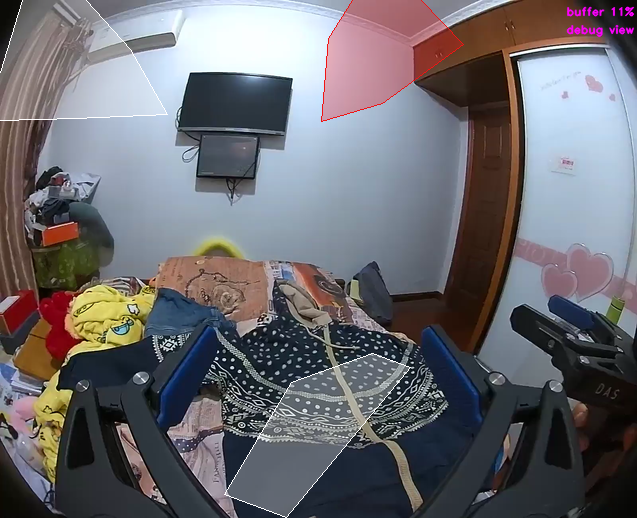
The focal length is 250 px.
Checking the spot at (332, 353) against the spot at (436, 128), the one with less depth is the spot at (332, 353).
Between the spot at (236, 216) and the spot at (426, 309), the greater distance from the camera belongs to the spot at (426, 309).
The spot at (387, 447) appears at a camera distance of 23.0 cm.
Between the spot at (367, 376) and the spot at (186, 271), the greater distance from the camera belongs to the spot at (186, 271).
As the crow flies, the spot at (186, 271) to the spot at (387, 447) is 80.3 cm.
